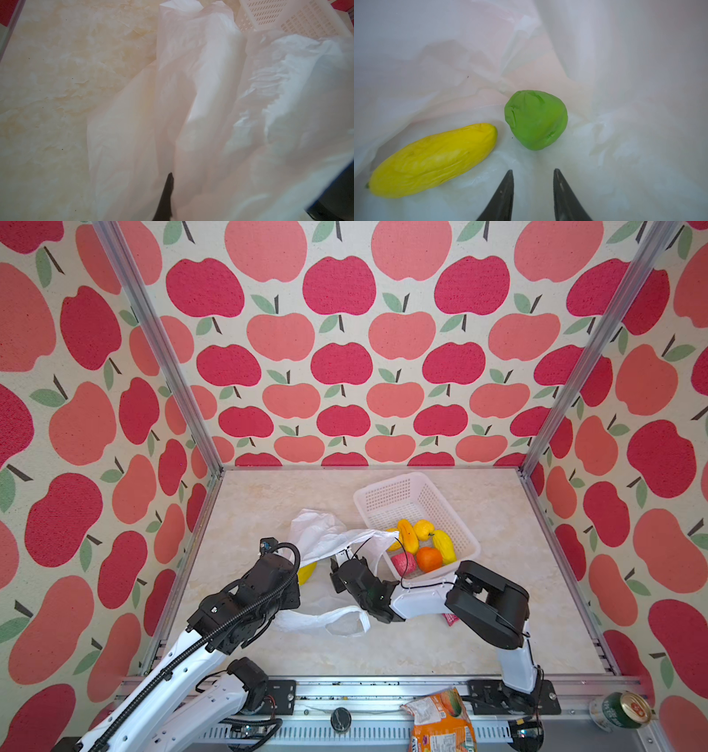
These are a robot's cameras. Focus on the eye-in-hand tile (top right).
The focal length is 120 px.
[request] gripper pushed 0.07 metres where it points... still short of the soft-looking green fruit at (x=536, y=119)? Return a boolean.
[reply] false
